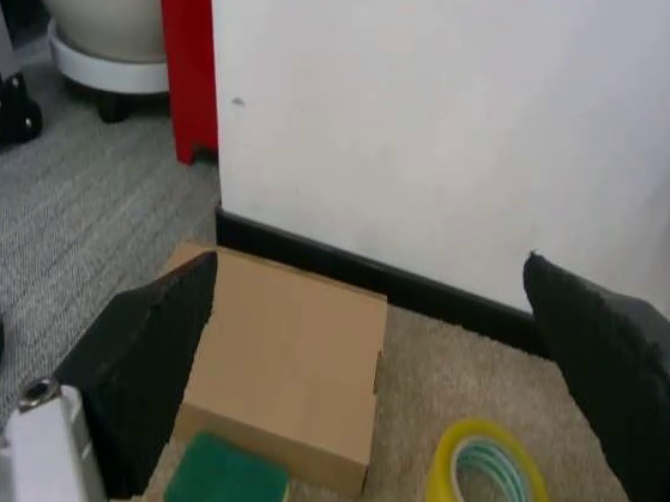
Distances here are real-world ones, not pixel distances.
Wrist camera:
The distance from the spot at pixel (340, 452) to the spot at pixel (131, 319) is 34.7cm.
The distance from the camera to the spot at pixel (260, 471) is 39.8cm.
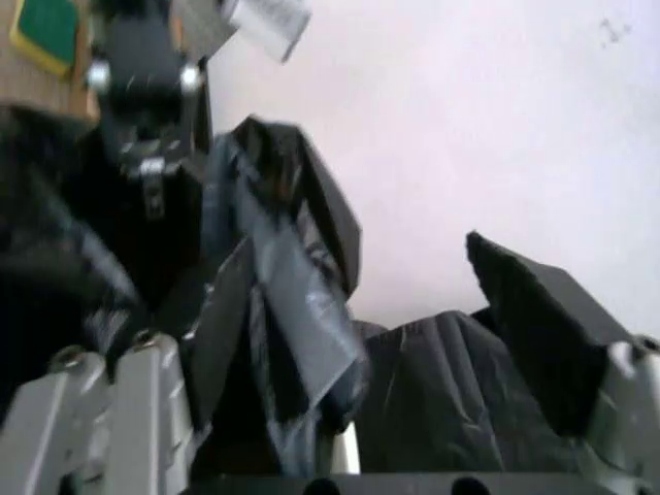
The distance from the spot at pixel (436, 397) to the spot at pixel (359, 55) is 47.4cm.
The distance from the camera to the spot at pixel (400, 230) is 51.0cm.
